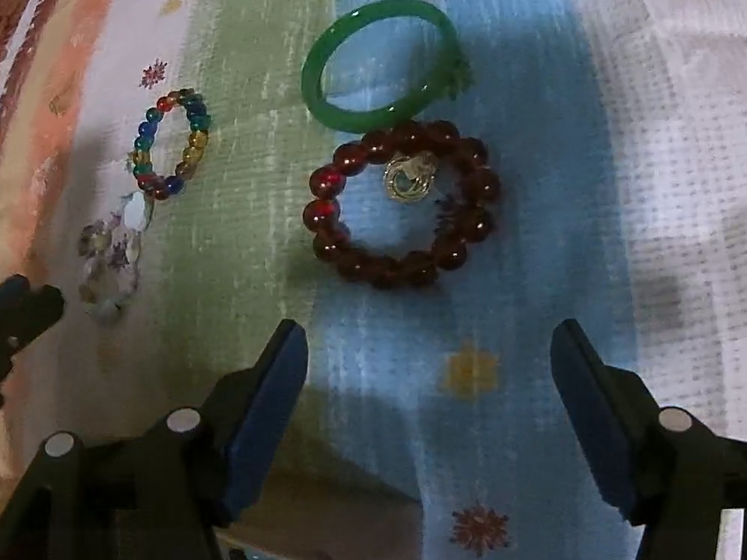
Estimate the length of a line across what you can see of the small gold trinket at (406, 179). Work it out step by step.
Physical size ≈ 2.1 cm
Edge pixels: (384, 185), (436, 173)
Size in the image = √((436 - 384)² + (185 - 173)²) = 53 px
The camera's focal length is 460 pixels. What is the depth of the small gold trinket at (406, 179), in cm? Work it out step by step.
Distance from the camera = focal length · physical size / size in the image = 460 · 2.1 / 53 = 18.2 cm
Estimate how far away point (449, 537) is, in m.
0.138
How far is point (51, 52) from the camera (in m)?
0.326
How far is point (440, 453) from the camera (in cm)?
14.8
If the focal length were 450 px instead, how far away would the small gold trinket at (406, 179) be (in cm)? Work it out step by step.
Distance from the camera = focal length · physical size / size in the image = 450 · 2.1 / 53 = 17.8 cm
